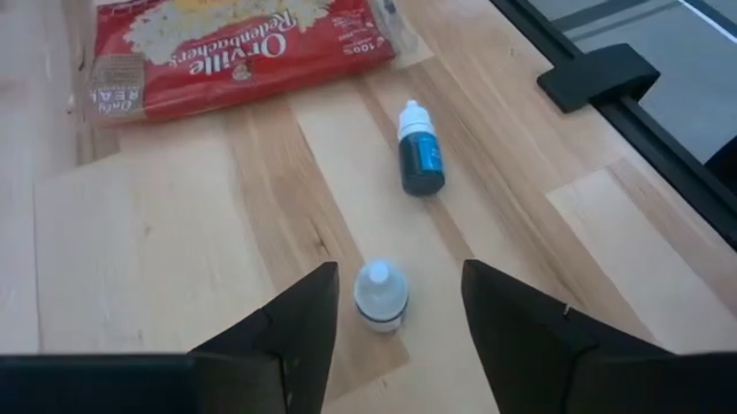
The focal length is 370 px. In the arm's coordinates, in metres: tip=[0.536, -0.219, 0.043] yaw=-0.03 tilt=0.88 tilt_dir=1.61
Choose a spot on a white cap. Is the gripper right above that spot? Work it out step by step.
White cap: pixel (380, 294)
Spot straight below the gripper: (405, 300)
Offset right in the image ≈ -0.008 m
Offset up in the image ≈ 0.001 m
Image right, in the arm's axes = (cos(yaw), sin(yaw)) = (cos(-0.03), sin(-0.03)) = (1.000, -0.030)
Image up, in the arm's axes = (-sin(yaw), cos(yaw)) = (0.030, 1.000)
Move = offset right × image right + offset up × image up = -0.008 × (1.000, -0.030) + 0.001 × (0.030, 1.000) = (-0.008, 0.001) m
Target = tip + move = (0.536, -0.219) + (-0.008, 0.001) = (0.528, -0.218) m
Length of the move = √((-0.008)² + 0.001²) = 0.008 m
Lined up (within 0.02 m)? 0.008 < 0.02, so yes
